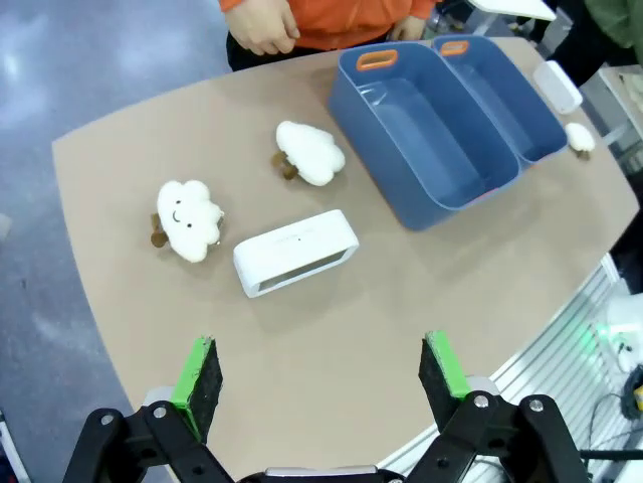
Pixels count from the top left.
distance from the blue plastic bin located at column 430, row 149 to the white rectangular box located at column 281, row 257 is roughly 33.1 cm
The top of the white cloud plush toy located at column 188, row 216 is 4.4 cm above the work surface.
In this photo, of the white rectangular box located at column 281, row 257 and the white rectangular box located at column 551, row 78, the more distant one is the white rectangular box located at column 551, row 78.
